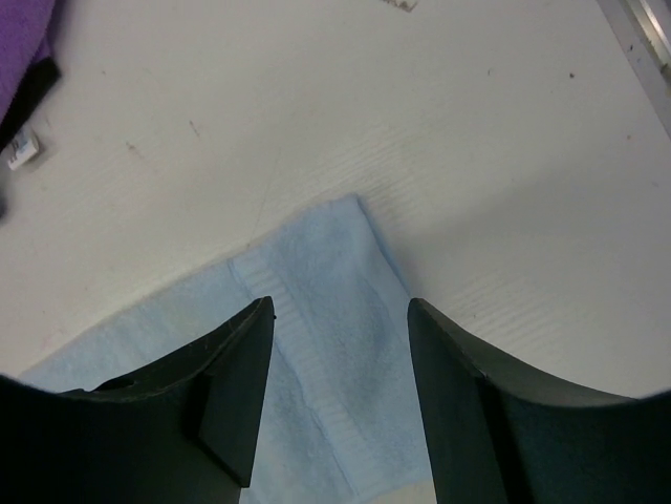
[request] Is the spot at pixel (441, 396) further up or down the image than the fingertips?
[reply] Down
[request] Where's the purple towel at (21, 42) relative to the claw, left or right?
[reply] Left
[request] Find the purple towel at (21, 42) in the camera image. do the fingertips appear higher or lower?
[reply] Lower
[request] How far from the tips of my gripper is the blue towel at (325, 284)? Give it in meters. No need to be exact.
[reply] Around 0.09 meters
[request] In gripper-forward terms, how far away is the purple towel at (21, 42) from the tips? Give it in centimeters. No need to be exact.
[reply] Around 17 centimeters
